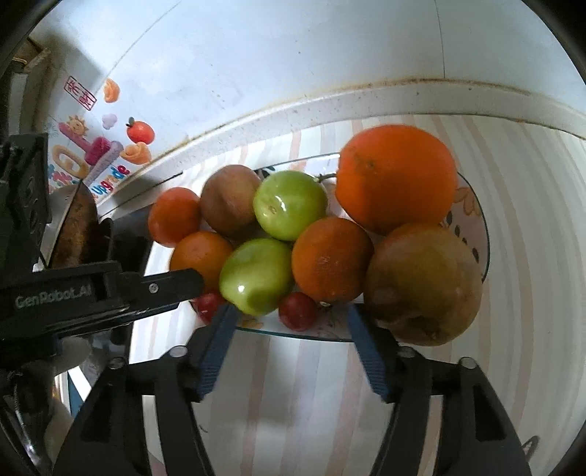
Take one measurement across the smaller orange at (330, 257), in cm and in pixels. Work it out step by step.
Real size ≈ 5.1 cm
Edge pixels: (318, 301), (342, 218)
Size in pixels = sqrt((342 - 318)^2 + (301 - 218)^2) = 86 px
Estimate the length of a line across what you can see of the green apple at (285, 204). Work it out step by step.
Real size ≈ 5.0 cm
Edge pixels: (260, 225), (315, 181)
Size in pixels = sqrt((315 - 260)^2 + (225 - 181)^2) = 70 px
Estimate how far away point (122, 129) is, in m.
0.26
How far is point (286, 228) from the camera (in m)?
0.15
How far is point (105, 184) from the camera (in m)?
0.41
